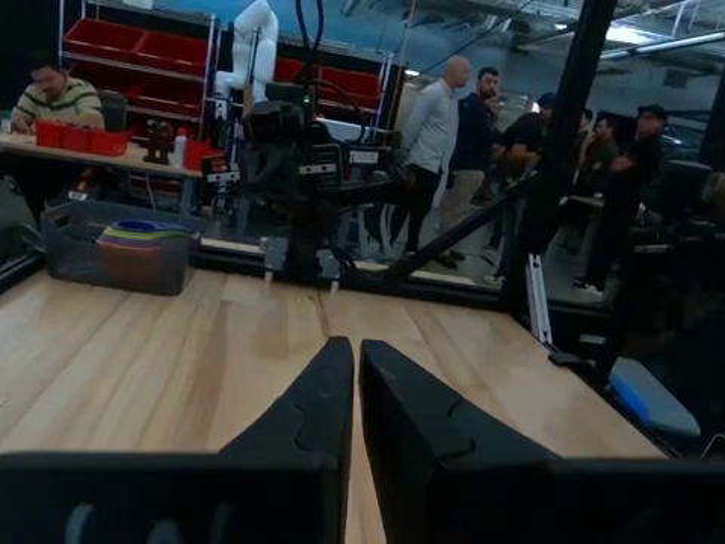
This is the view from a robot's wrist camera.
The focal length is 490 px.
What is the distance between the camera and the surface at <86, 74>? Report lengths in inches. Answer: approximately 151.9 inches
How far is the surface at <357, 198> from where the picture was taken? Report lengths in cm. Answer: approximately 82.2 centimetres
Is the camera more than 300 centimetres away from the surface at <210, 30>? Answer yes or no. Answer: yes
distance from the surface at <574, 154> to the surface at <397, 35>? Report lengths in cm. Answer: approximately 452.0 centimetres
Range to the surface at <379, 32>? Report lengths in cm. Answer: approximately 478.4 centimetres
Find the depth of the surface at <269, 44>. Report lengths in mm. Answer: approximately 2528 millimetres
